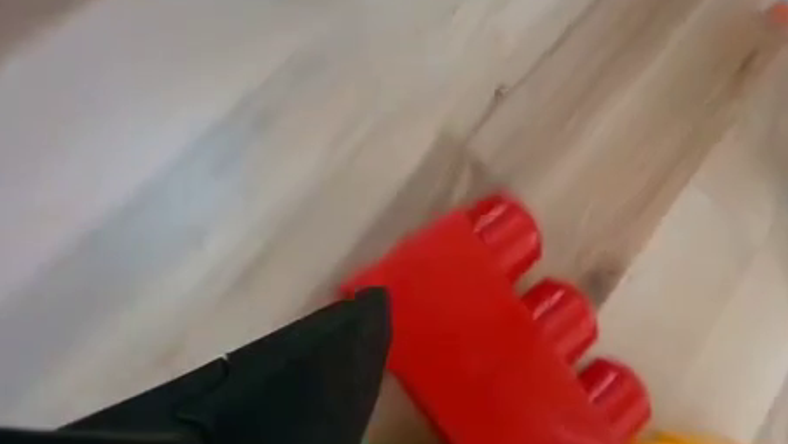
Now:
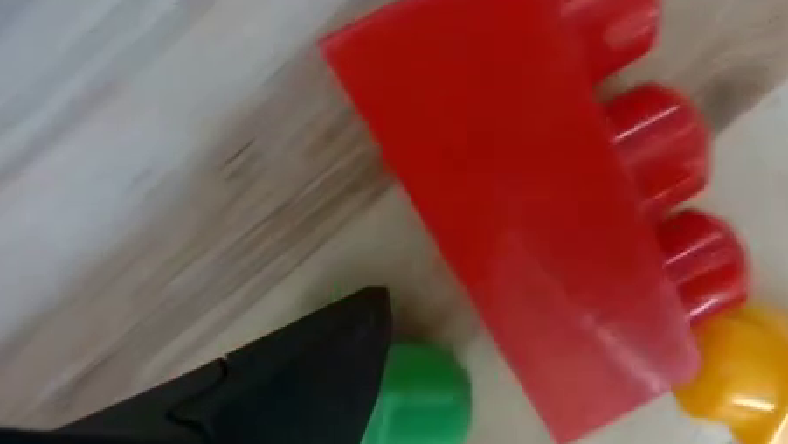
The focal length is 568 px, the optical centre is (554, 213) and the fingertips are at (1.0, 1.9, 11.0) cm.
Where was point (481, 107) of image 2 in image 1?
[449, 304]
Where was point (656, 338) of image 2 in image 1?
out of view
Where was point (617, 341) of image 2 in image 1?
out of view
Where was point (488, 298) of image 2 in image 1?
[465, 441]
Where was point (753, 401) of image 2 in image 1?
out of view
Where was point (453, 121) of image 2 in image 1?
[434, 316]
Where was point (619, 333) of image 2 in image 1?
out of view
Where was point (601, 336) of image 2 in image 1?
out of view
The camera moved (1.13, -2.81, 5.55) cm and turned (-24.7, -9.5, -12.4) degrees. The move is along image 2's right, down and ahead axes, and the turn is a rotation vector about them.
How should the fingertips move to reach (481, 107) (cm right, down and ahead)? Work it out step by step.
In image 1: (449, 304)
Lens distortion: small
Without the rotation = (449, 304) rotated by (24.7, 9.5, 12.4) degrees = (553, 41)
Disparity in x = 553 − 481 = 72 px
Pixels from centre = 553 − 554 = -1 px
Depth = (focal length × move right − pixels from centre × move ahead) ÷ disparity = (568 × 1.13 − (-1) × 5.55) ÷ 72 = (641.84 − (-5.55)) ÷ 72 = 647.39 ÷ 72 = 9.0 cm
Right of the camera = (x − centre x) × depth ÷ focal length = (481 − 554) × 9.0 ÷ 568 = -1.2 cm
Down from the camera = (y − centre y) × depth ÷ focal length = (107 − 213) × 9.0 ÷ 568 = -1.7 cm
Offset = (right, down, depth) − fingertips = (-1.2, -1.7, 9.0) − (1.0, 1.9, 11.0) = (-2.2, -3.6, -2.0) cm
If I closed now, would that point be between the fingertips? no
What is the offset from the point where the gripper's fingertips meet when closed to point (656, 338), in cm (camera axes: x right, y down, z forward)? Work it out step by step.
In image 1: out of view, so can't triangulate
Estimated depth ≈ 11.8 cm
Right of the camera = (x − centre x) × depth ÷ focal length = (656 − 554) × 11.8 ÷ 568 = 2.1 cm
Down from the camera = (y − centre y) × depth ÷ focal length = (338 − 213) × 11.8 ÷ 568 = 2.6 cm
Offset = (right, down, depth) − fingertips = (2.1, 2.6, 11.8) − (1.0, 1.9, 11.0) = (1.1, 0.7, 0.8) cm
If I closed now, would that point be between the fingertips? maybe
